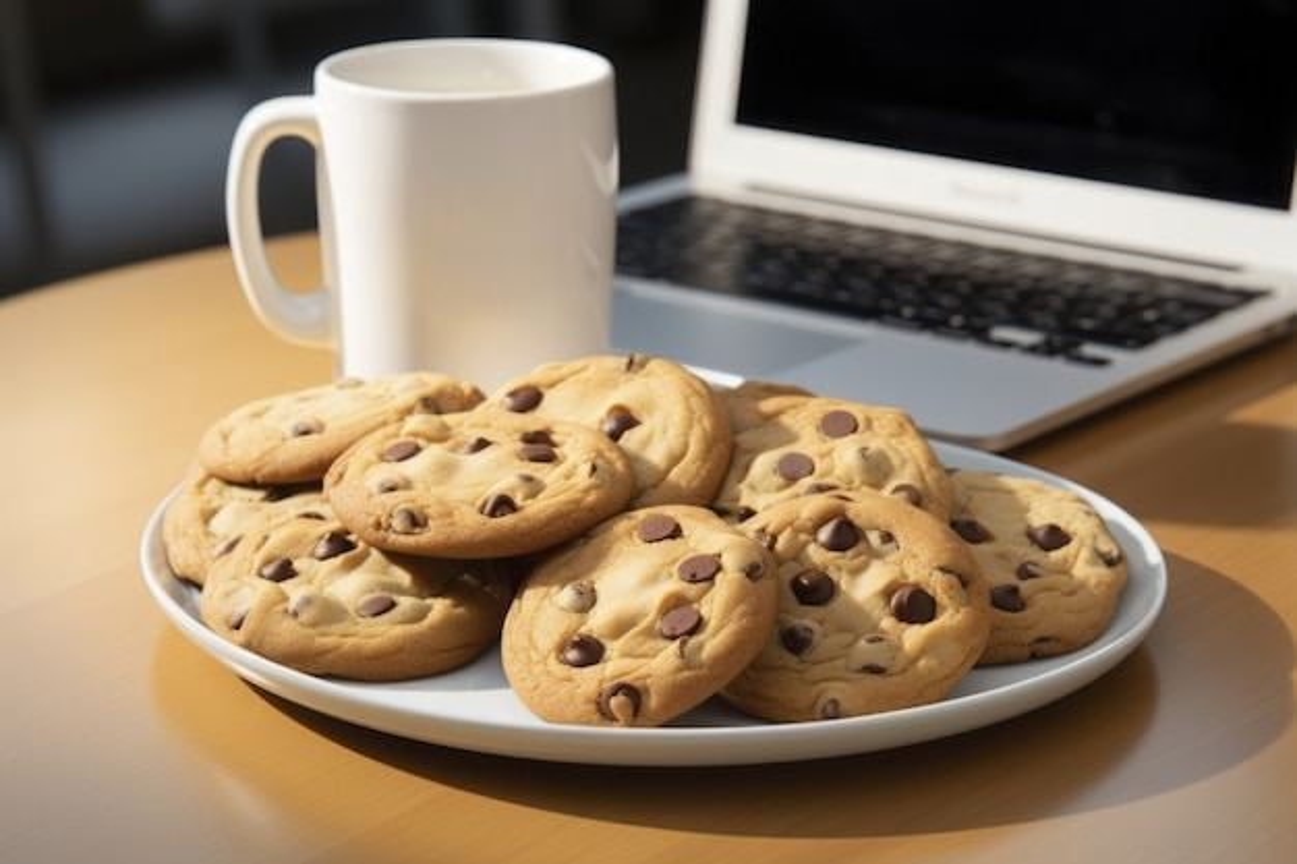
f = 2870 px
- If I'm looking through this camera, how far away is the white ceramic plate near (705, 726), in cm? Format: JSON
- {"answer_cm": 69.2}
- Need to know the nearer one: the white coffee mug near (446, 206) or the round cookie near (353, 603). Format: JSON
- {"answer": "round cookie"}
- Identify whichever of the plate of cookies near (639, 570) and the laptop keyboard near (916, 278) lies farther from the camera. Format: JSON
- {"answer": "laptop keyboard"}
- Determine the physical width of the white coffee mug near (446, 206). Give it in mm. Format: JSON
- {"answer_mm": 121}
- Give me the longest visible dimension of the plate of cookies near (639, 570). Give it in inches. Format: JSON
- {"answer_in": 10.1}
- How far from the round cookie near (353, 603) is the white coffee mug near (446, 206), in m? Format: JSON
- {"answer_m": 0.188}
